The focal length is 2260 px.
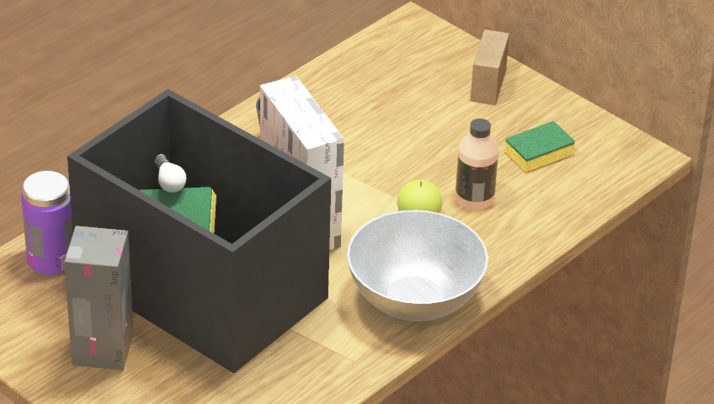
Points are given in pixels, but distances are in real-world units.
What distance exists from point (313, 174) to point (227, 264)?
0.192 m

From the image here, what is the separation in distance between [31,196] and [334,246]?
44.7 centimetres

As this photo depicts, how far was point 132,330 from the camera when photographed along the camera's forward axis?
3111 mm

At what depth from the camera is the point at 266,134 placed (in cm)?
326.0

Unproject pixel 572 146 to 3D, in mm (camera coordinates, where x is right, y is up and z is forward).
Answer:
(327, 84, 3434)

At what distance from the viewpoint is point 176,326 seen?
310.1 cm

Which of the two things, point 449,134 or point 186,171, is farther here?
point 449,134

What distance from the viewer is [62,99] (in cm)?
501.3

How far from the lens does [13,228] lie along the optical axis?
4.677 metres

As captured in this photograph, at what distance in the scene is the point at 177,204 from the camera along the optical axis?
3130 mm

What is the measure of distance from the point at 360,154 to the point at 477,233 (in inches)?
9.72

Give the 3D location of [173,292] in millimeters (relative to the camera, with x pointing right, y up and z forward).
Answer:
(-248, -123, 3062)

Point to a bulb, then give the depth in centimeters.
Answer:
(170,175), 310.8 centimeters

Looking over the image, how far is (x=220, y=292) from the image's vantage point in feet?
9.807

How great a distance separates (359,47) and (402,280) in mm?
566

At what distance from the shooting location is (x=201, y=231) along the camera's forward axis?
2.953 metres

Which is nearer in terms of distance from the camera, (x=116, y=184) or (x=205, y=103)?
(x=116, y=184)

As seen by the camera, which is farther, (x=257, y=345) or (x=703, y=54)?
(x=703, y=54)

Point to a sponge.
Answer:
[540, 146]
